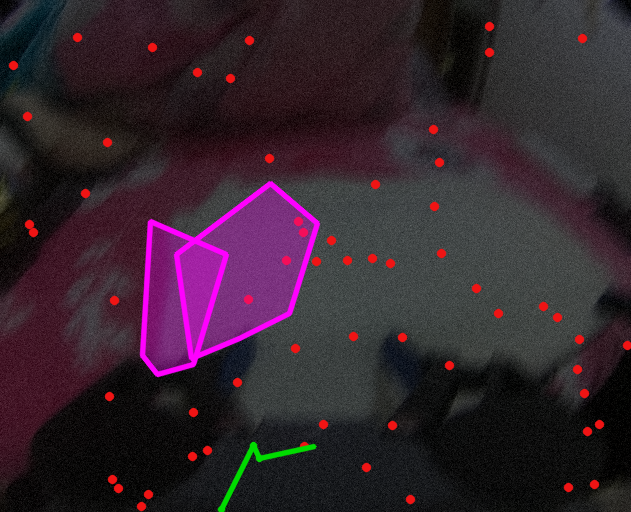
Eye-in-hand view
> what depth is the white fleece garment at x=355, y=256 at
0.213 m.
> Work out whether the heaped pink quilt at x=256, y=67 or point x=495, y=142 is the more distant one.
Point x=495, y=142.
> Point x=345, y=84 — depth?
0.476 m.
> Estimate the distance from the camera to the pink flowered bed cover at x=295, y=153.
0.443 m.
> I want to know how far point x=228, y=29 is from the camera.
0.332 m.
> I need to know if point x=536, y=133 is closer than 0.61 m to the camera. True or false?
False.
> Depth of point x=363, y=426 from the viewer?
0.061 m.
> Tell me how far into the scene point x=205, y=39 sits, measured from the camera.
0.328 m.
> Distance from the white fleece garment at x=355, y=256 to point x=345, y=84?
0.431 m.
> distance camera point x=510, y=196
0.316 m.
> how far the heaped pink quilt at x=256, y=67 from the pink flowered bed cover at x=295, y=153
0.161 m.
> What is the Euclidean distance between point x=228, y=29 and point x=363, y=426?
0.516 m.
